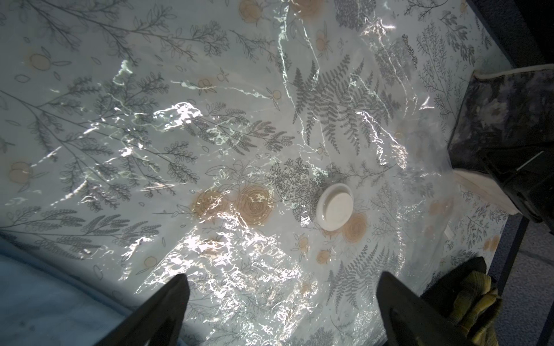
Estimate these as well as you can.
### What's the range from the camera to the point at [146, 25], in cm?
14.0 centimeters

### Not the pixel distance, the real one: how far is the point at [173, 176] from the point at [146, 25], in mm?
106 millimeters

